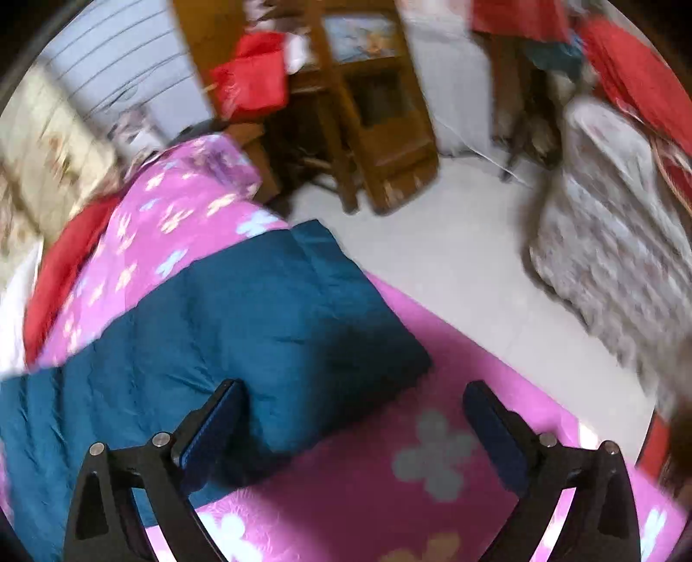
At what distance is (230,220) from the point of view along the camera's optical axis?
24.4cm

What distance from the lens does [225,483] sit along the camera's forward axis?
106 millimetres

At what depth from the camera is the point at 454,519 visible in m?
0.087

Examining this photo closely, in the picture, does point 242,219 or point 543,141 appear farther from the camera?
point 543,141

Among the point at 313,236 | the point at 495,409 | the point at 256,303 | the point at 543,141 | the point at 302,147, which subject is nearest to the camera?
the point at 495,409

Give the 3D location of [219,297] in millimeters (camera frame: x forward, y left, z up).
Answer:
(157, 83, 5)

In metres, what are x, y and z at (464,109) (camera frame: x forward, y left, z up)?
(0.783, -0.465, 0.792)

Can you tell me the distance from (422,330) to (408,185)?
0.843 m

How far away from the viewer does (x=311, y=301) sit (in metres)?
0.149

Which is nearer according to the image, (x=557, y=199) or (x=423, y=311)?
(x=423, y=311)

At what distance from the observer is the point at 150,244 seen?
0.266 m

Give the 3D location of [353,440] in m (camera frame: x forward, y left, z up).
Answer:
(0.119, -0.002, -0.066)

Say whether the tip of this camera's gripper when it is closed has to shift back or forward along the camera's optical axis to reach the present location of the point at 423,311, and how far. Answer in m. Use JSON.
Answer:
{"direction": "forward", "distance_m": 0.024}

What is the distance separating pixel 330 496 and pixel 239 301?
0.396 feet

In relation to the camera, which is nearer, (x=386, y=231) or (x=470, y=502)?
(x=470, y=502)

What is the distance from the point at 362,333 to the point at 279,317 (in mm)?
46

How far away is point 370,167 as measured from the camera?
0.705 metres

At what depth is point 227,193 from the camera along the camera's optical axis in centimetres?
28.4

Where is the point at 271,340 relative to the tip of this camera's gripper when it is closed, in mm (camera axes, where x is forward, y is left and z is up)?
(6, 42, 18)

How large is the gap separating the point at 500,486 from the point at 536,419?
0.130ft

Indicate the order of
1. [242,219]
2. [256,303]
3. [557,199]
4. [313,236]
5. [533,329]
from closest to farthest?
[256,303], [313,236], [242,219], [557,199], [533,329]

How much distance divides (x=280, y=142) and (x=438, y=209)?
0.607 meters

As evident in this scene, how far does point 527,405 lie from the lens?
0.109m

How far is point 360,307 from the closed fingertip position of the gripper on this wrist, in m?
0.039

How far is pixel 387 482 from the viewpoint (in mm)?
104

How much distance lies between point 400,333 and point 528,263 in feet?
2.735

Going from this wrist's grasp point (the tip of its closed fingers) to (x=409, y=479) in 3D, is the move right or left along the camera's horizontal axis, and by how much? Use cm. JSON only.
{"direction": "right", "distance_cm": 2.7}
